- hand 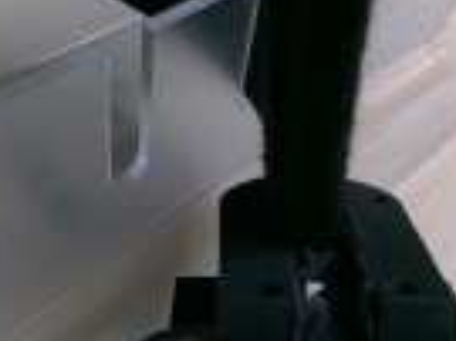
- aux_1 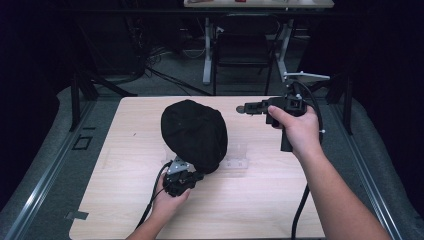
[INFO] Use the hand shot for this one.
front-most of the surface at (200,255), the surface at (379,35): surface at (200,255)
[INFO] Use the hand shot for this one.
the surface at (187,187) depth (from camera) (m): 0.18
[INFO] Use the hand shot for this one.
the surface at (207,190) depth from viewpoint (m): 0.19
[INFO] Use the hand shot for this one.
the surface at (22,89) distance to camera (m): 0.11
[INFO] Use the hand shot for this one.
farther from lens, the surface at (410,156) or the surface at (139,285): surface at (410,156)
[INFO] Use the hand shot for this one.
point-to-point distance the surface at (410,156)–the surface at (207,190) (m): 0.07
